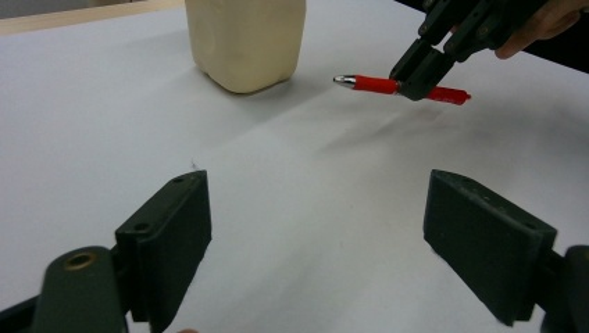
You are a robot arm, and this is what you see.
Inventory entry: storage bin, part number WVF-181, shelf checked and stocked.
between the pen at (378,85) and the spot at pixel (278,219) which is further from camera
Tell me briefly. The pen at (378,85) is the more distant one.
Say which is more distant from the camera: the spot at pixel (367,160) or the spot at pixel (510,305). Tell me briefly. The farther one is the spot at pixel (367,160).
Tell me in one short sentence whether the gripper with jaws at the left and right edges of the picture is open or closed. The gripper is open.
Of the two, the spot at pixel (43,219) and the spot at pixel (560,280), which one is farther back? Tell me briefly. The more distant is the spot at pixel (43,219).
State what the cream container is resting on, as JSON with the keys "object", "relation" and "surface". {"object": "cream container", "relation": "on", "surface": "white tabletop"}
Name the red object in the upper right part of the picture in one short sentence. It is a red pen.
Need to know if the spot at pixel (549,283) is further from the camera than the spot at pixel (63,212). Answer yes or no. No.
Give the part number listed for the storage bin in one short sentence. The part number is WVF-181.
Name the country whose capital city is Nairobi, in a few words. Kenya
